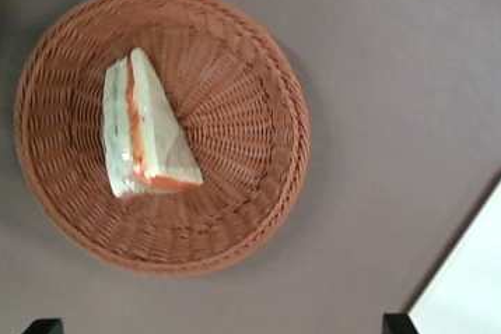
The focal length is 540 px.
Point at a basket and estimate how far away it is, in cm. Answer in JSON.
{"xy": [228, 80], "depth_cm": 55.1}
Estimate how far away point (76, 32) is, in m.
0.519
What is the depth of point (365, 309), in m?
0.623
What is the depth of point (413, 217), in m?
0.595
